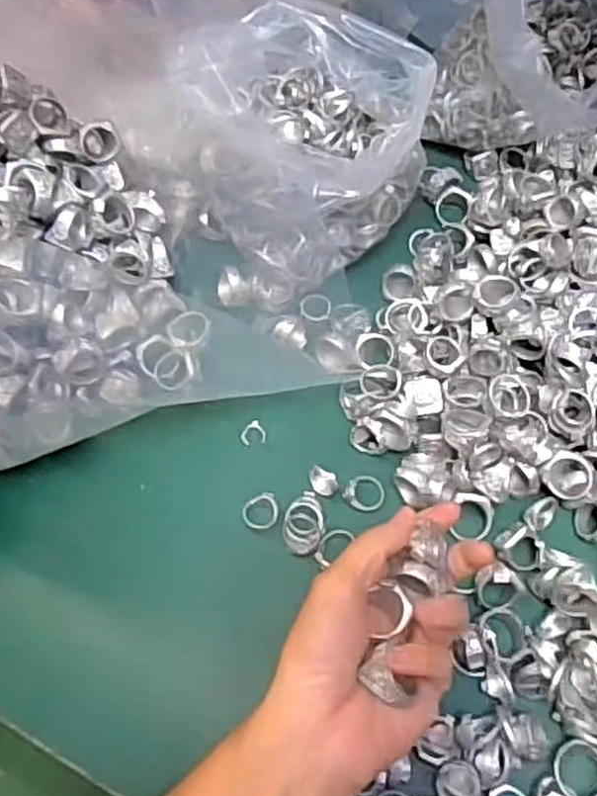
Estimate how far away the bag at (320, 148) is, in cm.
48.4
